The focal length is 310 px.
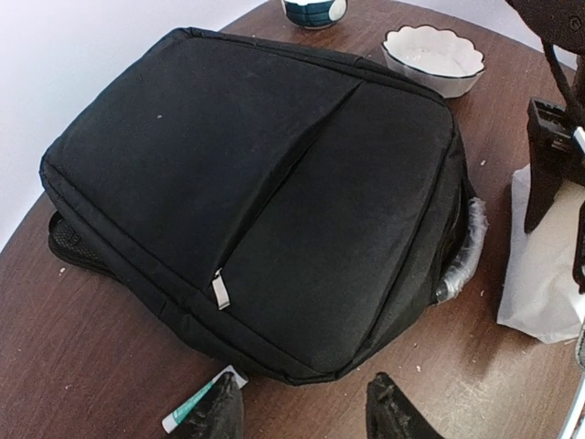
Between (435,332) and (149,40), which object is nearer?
(435,332)

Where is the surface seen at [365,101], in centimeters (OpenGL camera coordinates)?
(6.0, 11.8, -26.4)

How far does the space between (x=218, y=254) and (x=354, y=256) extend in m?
0.090

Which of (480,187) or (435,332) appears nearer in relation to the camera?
(435,332)

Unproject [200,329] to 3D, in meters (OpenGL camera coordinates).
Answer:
(-0.065, -0.066, -0.186)

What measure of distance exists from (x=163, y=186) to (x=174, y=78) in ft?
0.466

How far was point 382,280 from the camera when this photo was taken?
178 mm

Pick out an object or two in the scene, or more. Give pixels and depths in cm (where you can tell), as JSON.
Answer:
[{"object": "cup", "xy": [315, 10], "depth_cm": 39.9}, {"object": "student bag", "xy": [266, 183], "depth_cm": 22.1}, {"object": "small white-green tube", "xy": [187, 406]}, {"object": "white bowl", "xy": [434, 57], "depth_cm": 37.2}]

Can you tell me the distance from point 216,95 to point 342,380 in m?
0.273

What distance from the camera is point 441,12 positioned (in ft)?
1.555

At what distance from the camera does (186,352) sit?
0.240 m

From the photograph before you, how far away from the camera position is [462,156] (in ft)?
0.753

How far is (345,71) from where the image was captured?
29.1cm

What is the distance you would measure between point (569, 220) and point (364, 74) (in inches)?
9.22

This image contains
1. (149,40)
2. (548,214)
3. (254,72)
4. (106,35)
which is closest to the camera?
(548,214)

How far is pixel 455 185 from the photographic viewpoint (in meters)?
0.210

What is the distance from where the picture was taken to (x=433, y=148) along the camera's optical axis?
0.223 metres

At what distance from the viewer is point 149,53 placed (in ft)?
1.055
